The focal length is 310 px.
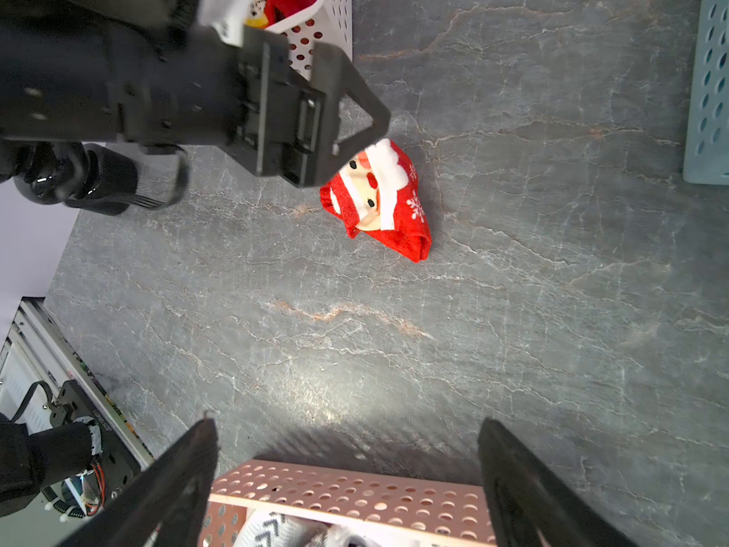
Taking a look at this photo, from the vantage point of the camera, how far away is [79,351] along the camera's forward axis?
0.45 m

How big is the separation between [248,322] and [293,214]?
0.411ft

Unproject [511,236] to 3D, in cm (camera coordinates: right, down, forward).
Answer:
(12.1, -2.9, 26.3)

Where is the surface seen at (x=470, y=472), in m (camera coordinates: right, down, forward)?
(0.084, 0.148, 0.257)

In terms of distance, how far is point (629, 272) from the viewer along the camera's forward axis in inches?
9.30

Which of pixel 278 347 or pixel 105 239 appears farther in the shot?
pixel 105 239

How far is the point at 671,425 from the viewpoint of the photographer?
0.22 metres

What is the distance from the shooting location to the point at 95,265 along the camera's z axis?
0.46 meters

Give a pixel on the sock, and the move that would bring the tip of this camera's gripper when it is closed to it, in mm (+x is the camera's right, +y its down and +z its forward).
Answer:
(377, 199), offset (17, -109, 170)

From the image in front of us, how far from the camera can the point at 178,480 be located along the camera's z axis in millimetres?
76

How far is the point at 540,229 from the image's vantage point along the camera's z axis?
25.7 centimetres

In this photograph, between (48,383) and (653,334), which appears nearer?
(653,334)

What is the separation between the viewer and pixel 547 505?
0.07m

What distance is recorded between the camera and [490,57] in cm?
28.3

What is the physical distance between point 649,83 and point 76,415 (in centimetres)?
73.6

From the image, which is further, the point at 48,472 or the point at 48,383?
the point at 48,383

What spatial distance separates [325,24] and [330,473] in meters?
0.38

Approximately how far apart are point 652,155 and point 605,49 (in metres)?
0.09
